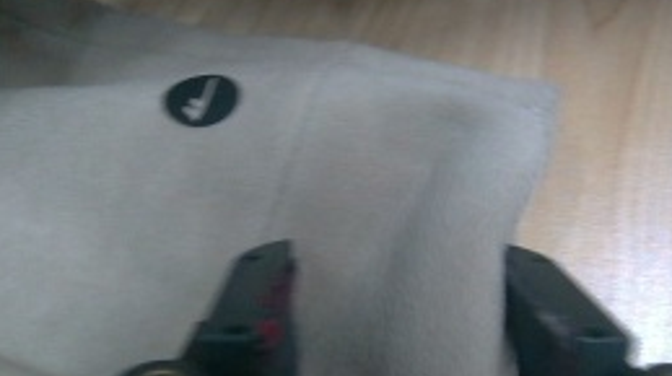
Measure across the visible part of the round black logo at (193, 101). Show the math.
True size ≈ 1.7 cm
Opposite edges: (164, 101), (237, 101)
Size in the image = 237 − 164 = 73 px
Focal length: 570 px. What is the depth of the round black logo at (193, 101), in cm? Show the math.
Depth = focal length × true size ÷ size in the image = 570 × 1.7 ÷ 73 = 13.3 cm
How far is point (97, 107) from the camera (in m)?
0.12
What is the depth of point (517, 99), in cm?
11.5
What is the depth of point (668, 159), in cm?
12.4
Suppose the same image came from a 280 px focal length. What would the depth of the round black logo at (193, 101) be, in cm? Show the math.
Depth = focal length × true size ÷ size in the image = 280 × 1.7 ÷ 73 = 6.5 cm
